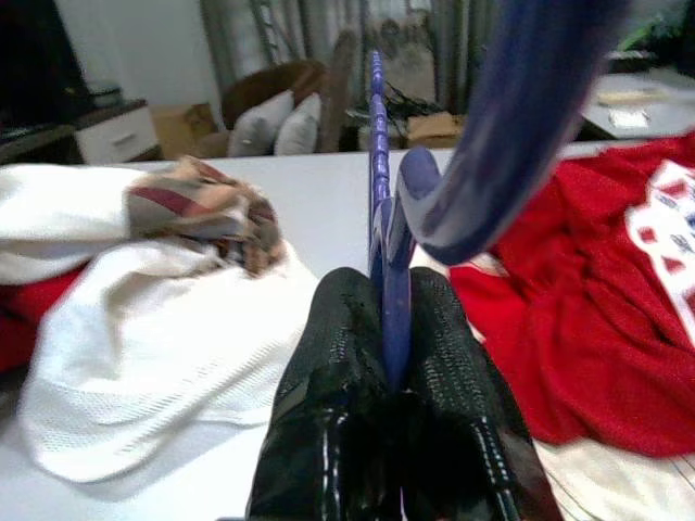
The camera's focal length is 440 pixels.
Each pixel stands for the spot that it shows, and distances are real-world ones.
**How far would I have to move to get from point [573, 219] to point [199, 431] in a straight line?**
29.6cm

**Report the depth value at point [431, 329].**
6.9cm

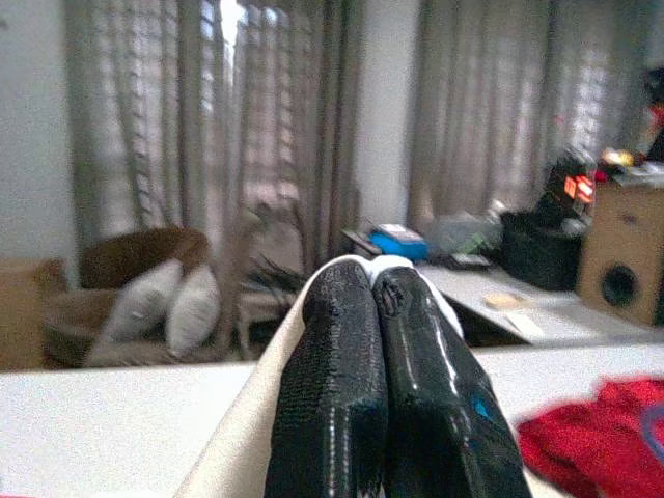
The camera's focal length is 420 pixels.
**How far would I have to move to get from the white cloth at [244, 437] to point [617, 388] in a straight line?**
61.1cm

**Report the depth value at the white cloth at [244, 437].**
8.4cm

